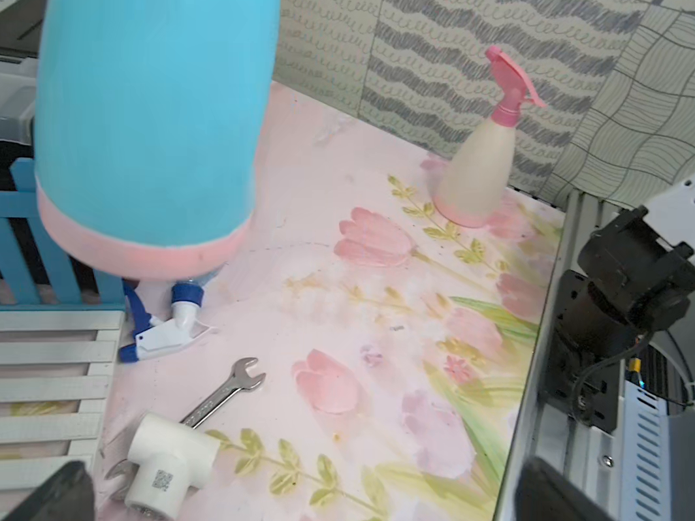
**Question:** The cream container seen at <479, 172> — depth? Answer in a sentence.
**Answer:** The depth is 58.9 centimetres.

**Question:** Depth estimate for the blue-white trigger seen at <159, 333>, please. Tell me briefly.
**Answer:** Roughly 39.7 centimetres.

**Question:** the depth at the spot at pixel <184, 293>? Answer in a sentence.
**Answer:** The depth is 41.5 centimetres.

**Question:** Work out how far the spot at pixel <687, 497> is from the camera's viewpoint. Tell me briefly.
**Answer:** 43.2 centimetres.

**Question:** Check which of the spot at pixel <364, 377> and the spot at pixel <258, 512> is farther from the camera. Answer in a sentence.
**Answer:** The more distant is the spot at pixel <364, 377>.

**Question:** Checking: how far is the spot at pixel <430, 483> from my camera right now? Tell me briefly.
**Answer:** About 38.8 centimetres from the camera.

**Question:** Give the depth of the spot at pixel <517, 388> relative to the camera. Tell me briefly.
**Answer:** 47.0 centimetres or so.

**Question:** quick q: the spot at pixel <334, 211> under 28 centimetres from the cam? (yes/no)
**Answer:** no

